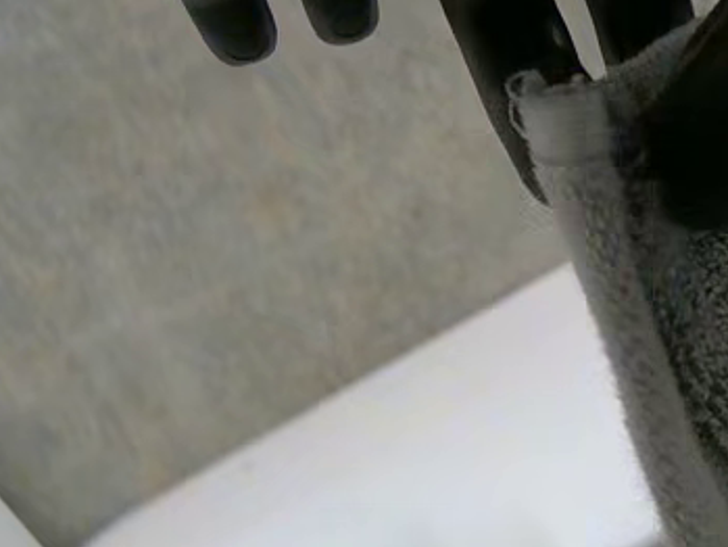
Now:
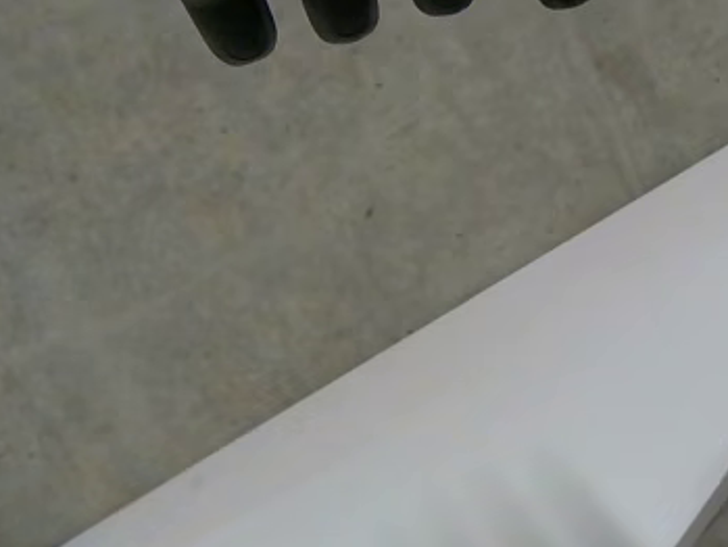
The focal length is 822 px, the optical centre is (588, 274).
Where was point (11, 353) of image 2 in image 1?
[75, 337]
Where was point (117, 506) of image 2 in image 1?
[169, 485]
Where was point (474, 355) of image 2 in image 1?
[518, 353]
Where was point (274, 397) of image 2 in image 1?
[319, 385]
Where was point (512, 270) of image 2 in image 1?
[547, 269]
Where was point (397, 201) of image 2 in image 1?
[442, 201]
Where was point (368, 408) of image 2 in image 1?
[415, 400]
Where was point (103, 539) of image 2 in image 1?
[158, 516]
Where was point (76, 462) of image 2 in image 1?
[131, 442]
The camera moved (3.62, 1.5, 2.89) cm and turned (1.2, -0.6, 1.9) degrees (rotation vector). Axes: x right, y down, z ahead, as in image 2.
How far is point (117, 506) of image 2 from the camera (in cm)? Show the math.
Same point in image 1: (169, 485)
Lens distortion: small
With the camera's turn undone = (169, 485) rotated by (-1.2, 0.6, -1.9) degrees = (185, 516)
Shift in x = 185 - 117 = 68 px
Pixels from centre = 185 - 588 = -403 px
Depth = (focal length * move right - pixels from centre * move ahead) / shift = (822 * 3.62 - (-403) * 2.89) / 68 = (2975.64 - (-1164.67)) / 68 = 4140.31 / 68 = 60.9 cm
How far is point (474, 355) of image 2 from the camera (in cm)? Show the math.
Same point in image 1: (518, 353)
Lens distortion: small
With the camera's turn undone = (518, 353) rotated by (-1.2, 0.6, -1.9) degrees = (529, 372)
Shift in x = 529 - 474 = 55 px
Pixels from centre = 529 - 588 = -59 px
Depth = (focal length * move right - pixels from centre * move ahead) / shift = (822 * 3.62 - (-59) * 2.89) / 55 = (2975.64 - (-170.51)) / 55 = 3146.15 / 55 = 57.2 cm
